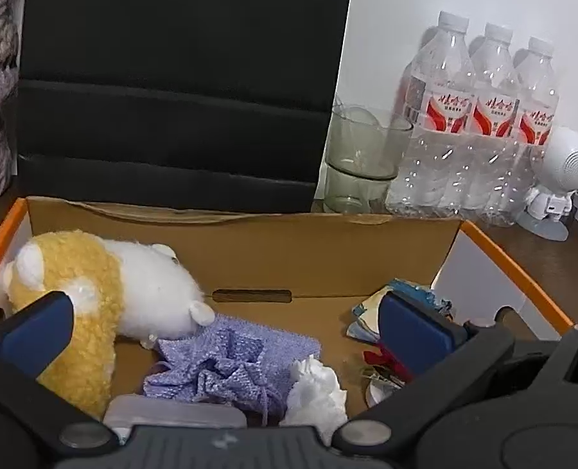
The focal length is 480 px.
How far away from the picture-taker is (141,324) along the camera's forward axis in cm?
25.5

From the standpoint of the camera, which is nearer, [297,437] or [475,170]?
[297,437]

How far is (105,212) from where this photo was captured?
0.293 m

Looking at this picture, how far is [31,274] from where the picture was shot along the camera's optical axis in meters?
0.209

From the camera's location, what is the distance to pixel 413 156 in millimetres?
494

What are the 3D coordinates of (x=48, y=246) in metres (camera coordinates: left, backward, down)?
(0.118, -0.217, 0.008)

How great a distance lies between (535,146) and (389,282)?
11.49 inches

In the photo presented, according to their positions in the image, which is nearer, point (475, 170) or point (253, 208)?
point (253, 208)

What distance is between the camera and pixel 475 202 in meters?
0.548

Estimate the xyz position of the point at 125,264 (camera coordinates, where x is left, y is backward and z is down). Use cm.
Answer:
(8.8, -25.0, 1.8)

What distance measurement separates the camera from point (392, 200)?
523 millimetres

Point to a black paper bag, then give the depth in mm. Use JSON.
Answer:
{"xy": [185, 30], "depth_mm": 332}

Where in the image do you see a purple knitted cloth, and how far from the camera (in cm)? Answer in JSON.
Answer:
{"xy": [230, 364], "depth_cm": 20.4}

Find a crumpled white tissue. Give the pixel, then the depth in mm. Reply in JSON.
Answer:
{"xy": [316, 392], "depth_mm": 223}

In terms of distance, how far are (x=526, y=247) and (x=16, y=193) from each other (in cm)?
55.8

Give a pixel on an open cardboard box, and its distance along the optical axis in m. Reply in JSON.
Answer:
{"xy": [249, 245], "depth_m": 0.332}

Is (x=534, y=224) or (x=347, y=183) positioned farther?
(x=534, y=224)

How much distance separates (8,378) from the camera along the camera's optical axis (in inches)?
2.77

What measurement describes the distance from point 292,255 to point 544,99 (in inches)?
14.21

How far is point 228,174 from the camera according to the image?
393 mm

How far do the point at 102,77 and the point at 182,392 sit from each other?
253 mm
